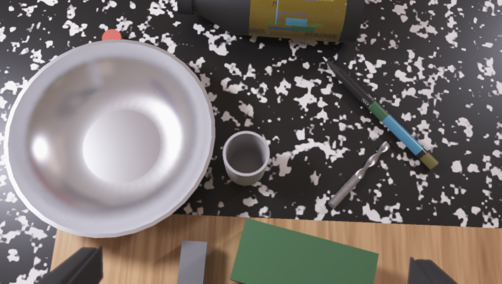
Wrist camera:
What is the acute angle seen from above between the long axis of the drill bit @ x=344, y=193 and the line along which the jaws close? 48°
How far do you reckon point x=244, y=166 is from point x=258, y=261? 0.10 m
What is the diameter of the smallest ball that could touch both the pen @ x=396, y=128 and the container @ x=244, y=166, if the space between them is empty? 0.10 m
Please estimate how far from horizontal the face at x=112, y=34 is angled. 0°
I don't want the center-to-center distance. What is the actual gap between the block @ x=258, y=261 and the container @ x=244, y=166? 0.04 m
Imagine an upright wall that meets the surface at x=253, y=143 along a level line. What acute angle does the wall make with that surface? 2°
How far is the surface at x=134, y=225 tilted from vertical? 26°
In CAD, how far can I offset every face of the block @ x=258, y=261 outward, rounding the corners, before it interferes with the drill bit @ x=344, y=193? 0.04 m
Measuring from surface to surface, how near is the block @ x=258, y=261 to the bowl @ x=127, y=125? 0.05 m
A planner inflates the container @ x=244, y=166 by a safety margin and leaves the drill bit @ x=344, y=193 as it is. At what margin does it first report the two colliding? 0.06 m
